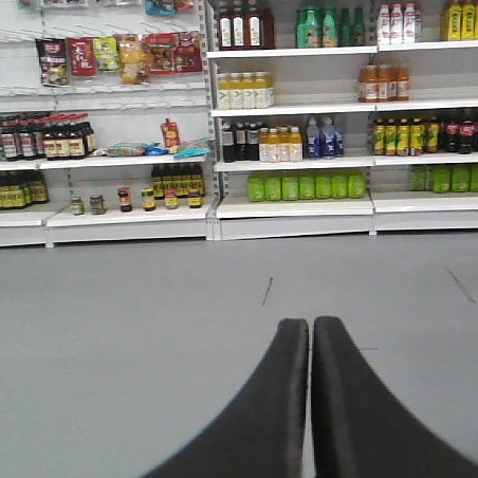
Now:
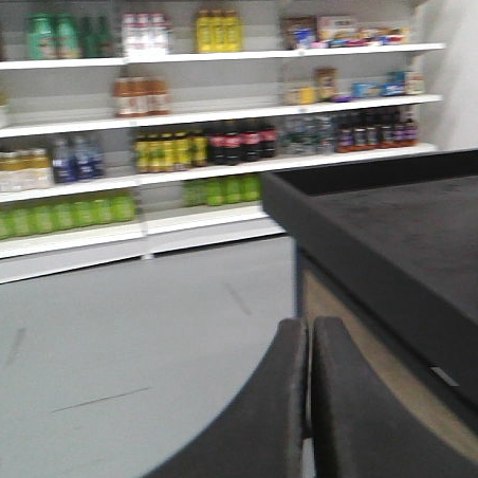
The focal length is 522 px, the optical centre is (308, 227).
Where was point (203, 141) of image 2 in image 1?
[436, 127]
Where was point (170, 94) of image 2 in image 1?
[412, 81]
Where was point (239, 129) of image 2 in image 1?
[475, 118]
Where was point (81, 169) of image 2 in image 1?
[326, 147]
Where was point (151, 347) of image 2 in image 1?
[378, 314]
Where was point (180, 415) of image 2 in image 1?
[406, 378]
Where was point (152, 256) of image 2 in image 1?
[376, 233]
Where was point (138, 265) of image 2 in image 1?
[363, 240]
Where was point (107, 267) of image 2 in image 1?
[337, 237]
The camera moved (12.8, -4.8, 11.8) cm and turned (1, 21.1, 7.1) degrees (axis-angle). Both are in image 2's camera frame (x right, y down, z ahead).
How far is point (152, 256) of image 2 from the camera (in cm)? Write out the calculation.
Same point in image 1: (376, 233)
Lens distortion: small
With the camera's turn undone = (376, 233) rotated by (-1, -21.1, -7.1) degrees = (182, 246)
Shift in x = 182 - 152 = 30 px
Pixels from centre = 182 - 308 = -126 px
Depth = (focal length * move right - pixels from centre * move ahead) / shift = (522 * 12.8 - (-126) * 11.8) / 30 = (6681.6 - (-1486.8)) / 30 = 8168.4 / 30 = 272.3 cm
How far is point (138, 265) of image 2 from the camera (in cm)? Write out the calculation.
Same point in image 1: (363, 240)
Lens distortion: small
With the camera's turn undone = (363, 240) rotated by (-1, -21.1, -7.1) degrees = (170, 255)
Shift in x = 170 - 138 = 32 px
Pixels from centre = 170 - 308 = -138 px
Depth = (focal length * move right - pixels from centre * move ahead) / shift = (522 * 12.8 - (-138) * 11.8) / 32 = (6681.6 - (-1628.4)) / 32 = 8310 / 32 = 259.7 cm
